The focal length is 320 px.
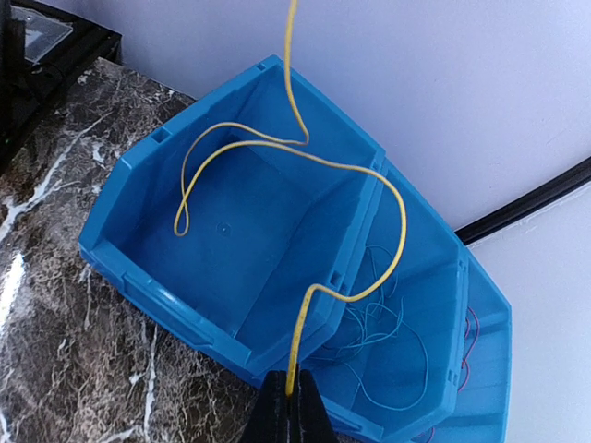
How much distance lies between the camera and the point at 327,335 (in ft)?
0.61

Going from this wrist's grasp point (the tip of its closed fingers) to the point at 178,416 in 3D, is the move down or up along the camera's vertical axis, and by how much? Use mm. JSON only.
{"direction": "down", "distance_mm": 101}

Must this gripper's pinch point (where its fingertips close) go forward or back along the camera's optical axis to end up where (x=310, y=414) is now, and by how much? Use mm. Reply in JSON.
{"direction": "back", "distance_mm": 27}

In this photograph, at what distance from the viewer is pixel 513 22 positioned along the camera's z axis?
0.26m

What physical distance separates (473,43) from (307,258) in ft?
1.07

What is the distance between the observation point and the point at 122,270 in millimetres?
183

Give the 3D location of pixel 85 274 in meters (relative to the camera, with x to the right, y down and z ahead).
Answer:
(-0.160, 0.042, 0.214)

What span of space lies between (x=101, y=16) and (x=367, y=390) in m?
0.56

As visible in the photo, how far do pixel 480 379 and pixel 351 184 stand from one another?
313 mm

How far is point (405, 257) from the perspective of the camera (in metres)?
0.38

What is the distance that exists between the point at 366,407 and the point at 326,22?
41.7 cm

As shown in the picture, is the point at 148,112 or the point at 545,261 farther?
the point at 545,261

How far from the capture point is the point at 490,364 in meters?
0.33

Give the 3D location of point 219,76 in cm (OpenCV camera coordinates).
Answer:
(-9.0, -19.5, 38.6)

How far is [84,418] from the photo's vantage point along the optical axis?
16.7 cm

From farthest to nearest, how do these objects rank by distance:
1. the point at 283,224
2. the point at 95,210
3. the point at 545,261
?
the point at 545,261 > the point at 283,224 > the point at 95,210

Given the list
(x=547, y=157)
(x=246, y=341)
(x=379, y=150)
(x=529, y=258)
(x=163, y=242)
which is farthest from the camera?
(x=529, y=258)

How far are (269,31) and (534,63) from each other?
0.35m

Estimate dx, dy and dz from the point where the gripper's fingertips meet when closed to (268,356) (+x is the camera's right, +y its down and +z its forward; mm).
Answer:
(-13, 36, 101)

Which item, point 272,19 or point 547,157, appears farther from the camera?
point 547,157

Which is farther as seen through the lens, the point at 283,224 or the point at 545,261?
the point at 545,261

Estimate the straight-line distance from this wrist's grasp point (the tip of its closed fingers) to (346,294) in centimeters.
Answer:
11.4

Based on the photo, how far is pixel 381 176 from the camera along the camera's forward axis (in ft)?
0.97

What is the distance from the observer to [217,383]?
23.7 centimetres

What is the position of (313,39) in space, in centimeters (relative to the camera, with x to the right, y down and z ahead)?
(3.2, -21.7, 33.2)

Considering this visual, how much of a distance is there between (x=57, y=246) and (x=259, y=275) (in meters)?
0.18

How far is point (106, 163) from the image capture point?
262mm
